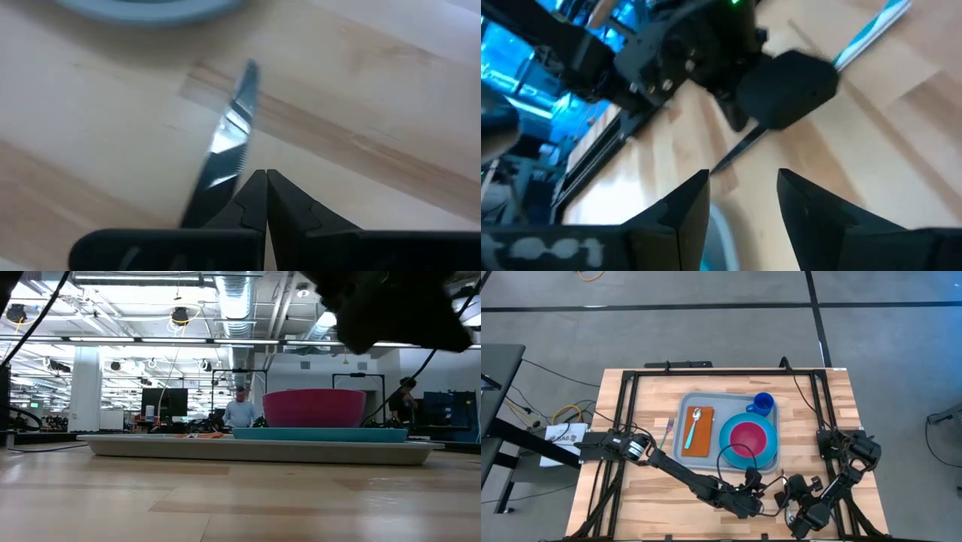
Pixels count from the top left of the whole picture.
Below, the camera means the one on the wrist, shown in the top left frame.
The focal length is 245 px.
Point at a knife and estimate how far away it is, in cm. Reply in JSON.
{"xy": [225, 154], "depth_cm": 11.1}
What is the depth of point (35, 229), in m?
0.10
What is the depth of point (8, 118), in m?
0.11
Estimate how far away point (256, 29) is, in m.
0.13
